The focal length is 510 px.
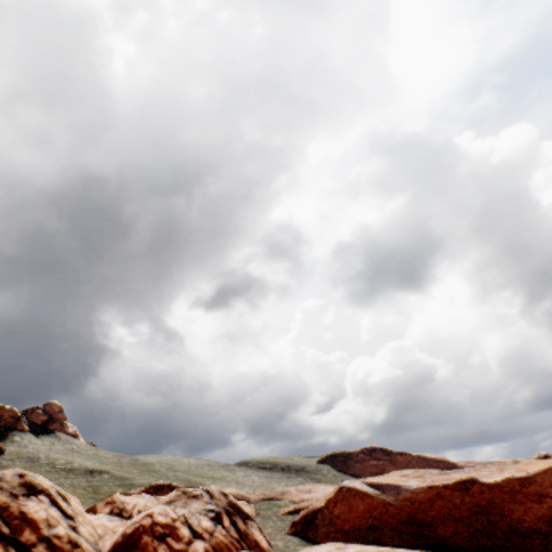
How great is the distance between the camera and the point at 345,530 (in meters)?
47.7

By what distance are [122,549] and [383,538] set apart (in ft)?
88.5

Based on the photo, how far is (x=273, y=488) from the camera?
7446 centimetres

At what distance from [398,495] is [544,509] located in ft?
38.3

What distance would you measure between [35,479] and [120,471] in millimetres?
39595

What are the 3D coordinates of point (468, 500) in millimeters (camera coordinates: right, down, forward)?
(16697, 20600, 47517)

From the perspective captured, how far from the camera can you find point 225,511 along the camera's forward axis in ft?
125

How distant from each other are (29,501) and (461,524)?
37.8 metres

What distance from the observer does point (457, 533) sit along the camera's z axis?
156ft

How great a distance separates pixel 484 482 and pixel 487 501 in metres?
1.70

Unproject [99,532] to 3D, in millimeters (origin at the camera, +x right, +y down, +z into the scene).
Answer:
(-13762, 20085, 36150)

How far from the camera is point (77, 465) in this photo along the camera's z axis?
228ft

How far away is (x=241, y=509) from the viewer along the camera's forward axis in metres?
42.3

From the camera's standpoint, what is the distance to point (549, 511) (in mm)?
46283

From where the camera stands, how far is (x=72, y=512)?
3348 centimetres

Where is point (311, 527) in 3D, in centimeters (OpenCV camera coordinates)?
(318, 2524, 4951)

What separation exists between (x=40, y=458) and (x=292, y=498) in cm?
3767

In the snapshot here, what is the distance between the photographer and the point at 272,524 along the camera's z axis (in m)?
53.2
